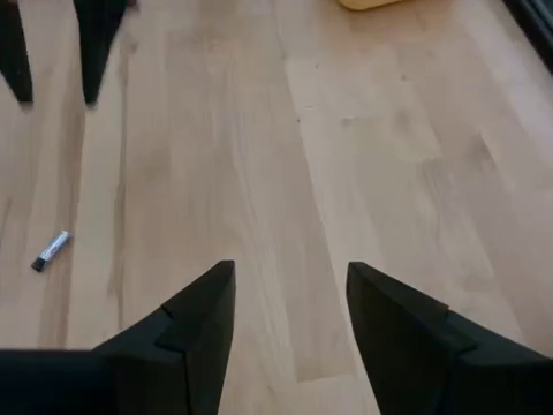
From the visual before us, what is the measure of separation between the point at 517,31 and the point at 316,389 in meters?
0.48

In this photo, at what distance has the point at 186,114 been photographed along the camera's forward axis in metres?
0.41

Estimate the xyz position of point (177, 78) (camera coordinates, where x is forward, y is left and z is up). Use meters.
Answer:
(0.435, 0.117, 0.152)

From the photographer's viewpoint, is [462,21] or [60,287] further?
[462,21]

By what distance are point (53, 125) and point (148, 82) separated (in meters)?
0.12

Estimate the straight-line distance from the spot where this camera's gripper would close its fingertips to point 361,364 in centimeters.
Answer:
22.5

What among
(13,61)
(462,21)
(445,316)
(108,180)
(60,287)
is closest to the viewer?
(445,316)

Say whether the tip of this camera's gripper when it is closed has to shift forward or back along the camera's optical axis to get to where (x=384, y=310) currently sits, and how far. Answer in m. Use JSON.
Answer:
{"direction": "back", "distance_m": 0.027}

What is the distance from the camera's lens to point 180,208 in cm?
36.0

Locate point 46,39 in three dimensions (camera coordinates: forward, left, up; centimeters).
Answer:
(46.6, 29.8, 21.8)

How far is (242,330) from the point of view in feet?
1.01

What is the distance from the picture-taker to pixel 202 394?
0.07 metres

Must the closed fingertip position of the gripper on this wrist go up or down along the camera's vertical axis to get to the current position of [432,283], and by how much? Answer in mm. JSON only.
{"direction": "down", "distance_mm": 46}

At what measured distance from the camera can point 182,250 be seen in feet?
1.11

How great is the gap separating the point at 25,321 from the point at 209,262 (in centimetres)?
16.5

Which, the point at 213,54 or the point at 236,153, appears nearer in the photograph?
the point at 236,153

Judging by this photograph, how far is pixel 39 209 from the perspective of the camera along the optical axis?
35.7cm

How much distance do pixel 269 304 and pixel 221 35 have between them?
34.4cm

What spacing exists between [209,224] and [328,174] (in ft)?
0.42

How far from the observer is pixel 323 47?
459 millimetres

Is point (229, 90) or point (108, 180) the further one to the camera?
point (229, 90)

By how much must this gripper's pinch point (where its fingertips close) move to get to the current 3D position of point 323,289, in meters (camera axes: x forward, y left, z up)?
(0.216, -0.035, -0.052)

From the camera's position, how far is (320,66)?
44.5cm

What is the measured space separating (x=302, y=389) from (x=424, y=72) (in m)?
0.37

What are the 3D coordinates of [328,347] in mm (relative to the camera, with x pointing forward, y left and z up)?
(304, -42, -114)

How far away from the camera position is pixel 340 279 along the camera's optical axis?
330mm

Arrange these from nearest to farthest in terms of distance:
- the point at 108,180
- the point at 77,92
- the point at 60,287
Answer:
the point at 60,287 < the point at 108,180 < the point at 77,92
